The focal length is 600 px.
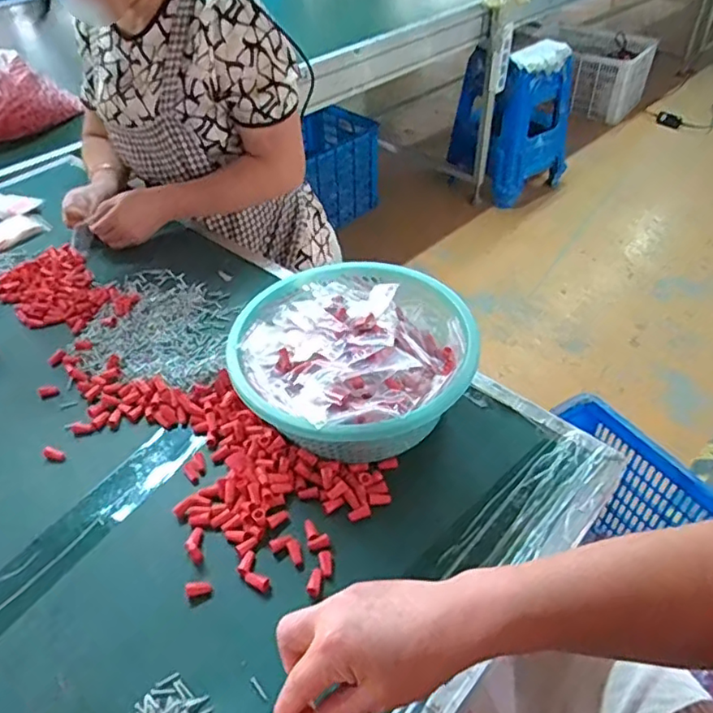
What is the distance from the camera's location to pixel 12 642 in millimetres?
540

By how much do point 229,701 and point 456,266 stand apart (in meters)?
1.750

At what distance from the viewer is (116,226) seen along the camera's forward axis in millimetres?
948

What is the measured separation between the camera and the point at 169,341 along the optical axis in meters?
0.821

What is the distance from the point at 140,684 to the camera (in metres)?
0.514

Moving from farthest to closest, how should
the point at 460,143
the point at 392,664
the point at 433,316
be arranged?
the point at 460,143
the point at 433,316
the point at 392,664

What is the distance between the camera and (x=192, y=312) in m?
0.867

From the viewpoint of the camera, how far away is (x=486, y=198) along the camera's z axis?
7.882 ft

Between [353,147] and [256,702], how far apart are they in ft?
6.704

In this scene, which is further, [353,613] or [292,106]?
[292,106]

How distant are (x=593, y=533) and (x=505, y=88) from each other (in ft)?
5.282

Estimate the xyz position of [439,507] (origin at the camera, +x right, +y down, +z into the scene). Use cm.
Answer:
(8.7, 15.8, 62.8)

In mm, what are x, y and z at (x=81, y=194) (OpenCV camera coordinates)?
(-456, -269, 996)

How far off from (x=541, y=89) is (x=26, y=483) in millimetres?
2139

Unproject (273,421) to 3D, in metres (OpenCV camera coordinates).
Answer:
(-0.083, 0.064, 0.598)

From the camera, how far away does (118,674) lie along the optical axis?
52.0 centimetres

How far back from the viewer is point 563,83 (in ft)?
7.444

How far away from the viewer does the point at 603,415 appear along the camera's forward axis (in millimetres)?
1244

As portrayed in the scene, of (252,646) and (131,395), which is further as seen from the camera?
(131,395)

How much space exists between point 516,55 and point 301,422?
1.975 metres

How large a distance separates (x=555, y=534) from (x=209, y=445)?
1.270ft

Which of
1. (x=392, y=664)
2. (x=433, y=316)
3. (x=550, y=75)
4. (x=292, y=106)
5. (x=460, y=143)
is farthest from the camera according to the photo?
(x=460, y=143)

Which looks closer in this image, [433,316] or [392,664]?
[392,664]
